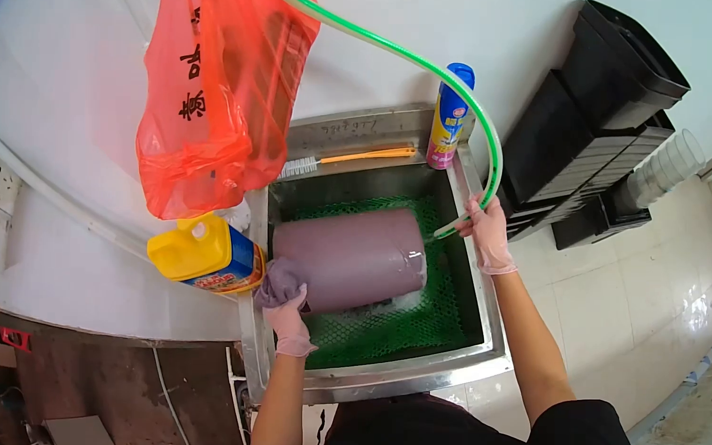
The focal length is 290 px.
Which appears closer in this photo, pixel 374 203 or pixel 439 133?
pixel 439 133

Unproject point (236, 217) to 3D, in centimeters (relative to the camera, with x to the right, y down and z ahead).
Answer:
(-26.8, -1.0, 61.5)

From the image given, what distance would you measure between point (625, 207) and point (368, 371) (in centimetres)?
121.1

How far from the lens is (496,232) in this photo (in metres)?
0.42

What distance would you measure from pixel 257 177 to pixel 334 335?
1.677 ft

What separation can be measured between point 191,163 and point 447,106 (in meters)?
0.46

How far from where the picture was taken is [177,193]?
0.25 metres

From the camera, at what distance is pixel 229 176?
0.27 meters

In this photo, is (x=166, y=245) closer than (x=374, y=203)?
Yes

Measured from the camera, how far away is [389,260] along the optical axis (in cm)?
54.6

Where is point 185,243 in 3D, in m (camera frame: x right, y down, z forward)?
(-0.269, 0.031, 0.401)

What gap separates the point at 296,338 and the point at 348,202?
1.638ft

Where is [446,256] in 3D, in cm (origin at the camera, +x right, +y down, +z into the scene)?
(25.3, 9.6, 79.5)

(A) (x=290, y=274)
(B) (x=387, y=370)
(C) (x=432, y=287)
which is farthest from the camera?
(C) (x=432, y=287)

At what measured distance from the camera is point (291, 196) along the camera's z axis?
772mm

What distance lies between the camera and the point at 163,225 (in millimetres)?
479

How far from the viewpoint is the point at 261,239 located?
652 millimetres

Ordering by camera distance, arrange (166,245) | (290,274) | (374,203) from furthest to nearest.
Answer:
(374,203)
(290,274)
(166,245)

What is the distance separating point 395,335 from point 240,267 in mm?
430

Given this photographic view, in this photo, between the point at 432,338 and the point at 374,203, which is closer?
the point at 432,338

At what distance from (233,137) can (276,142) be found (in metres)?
0.14

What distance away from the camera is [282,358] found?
42.5cm

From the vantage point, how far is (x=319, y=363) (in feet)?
2.33
